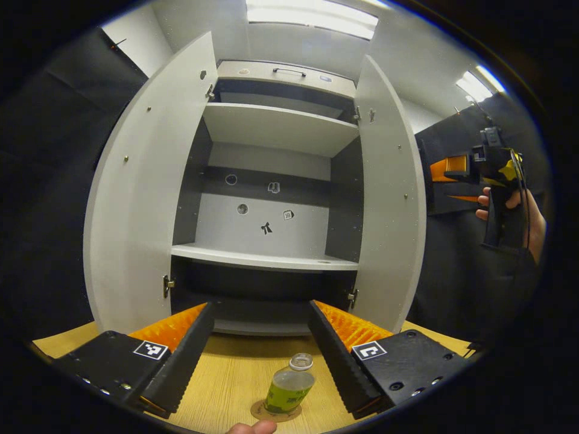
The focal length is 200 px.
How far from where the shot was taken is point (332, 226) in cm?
66.8

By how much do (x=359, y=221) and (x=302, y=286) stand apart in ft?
1.13

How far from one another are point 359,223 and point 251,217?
360 millimetres

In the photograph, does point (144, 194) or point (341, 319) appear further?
point (144, 194)

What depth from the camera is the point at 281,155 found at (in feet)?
2.24

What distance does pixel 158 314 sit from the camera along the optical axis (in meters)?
0.26

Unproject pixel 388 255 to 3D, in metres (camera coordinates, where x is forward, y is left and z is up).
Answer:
(0.344, -0.202, -0.086)

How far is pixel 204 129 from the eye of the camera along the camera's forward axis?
0.50 meters

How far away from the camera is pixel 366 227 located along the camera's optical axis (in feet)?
1.45

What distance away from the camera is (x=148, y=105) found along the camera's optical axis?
16.6 cm

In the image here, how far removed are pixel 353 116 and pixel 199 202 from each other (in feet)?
2.00

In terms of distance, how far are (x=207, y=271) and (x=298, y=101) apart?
0.75m

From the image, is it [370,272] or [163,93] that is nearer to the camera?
[163,93]

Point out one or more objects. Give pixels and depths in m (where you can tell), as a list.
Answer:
- bottle [289,386]
- cabinet [269,199]: 0.667 m
- coaster [292,415]
- wooden table [234,373]

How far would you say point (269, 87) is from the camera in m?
0.50

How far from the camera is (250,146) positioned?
2.167 ft

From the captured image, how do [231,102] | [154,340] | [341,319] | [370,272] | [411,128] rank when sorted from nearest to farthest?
[154,340], [341,319], [411,128], [370,272], [231,102]

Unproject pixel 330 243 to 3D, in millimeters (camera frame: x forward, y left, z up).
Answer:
(667, -148, -104)
